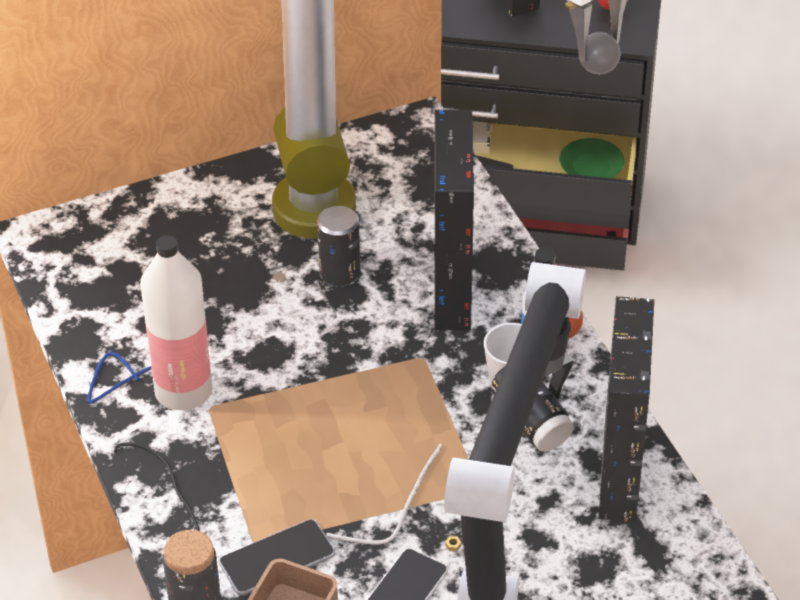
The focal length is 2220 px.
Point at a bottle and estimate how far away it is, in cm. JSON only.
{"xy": [176, 328], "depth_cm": 322.5}
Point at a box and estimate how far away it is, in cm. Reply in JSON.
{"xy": [626, 408], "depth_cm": 302.4}
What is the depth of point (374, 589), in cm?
310.6
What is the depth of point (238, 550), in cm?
315.5
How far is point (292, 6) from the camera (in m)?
3.31
